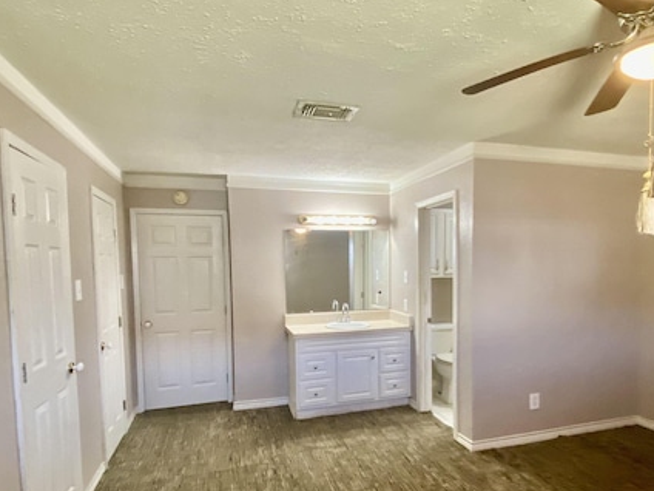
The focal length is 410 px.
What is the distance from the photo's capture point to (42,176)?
2252 millimetres

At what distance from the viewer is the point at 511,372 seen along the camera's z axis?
10.2ft

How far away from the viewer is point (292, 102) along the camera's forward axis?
2.34 m

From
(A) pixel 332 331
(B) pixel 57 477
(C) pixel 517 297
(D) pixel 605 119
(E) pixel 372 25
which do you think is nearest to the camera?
(E) pixel 372 25

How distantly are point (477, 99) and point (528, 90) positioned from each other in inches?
9.8

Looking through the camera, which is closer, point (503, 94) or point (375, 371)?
point (503, 94)

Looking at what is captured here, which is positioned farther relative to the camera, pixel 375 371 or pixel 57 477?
pixel 375 371

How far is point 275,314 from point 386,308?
127cm

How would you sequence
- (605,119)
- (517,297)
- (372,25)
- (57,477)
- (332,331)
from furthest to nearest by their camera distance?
(332,331) → (517,297) → (605,119) → (57,477) → (372,25)

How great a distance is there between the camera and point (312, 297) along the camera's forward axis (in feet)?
14.7

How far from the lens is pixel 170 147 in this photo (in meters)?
3.25

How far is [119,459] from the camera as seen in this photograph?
10.2 ft

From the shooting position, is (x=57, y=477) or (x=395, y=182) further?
(x=395, y=182)

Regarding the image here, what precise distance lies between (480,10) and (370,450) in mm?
2948

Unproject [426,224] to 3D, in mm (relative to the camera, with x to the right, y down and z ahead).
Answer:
(996, -184, 4021)

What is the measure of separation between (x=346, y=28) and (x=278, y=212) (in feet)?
9.28

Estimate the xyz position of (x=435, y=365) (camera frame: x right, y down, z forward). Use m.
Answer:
(1.22, 1.34, 4.34)

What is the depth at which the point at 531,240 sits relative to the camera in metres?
3.21

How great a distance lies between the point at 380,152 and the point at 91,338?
251 centimetres

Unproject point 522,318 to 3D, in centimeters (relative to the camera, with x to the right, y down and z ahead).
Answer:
(159, 60, 316)

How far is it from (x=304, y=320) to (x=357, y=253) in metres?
0.95

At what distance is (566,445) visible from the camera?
119 inches

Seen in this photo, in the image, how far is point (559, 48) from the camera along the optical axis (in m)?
1.73
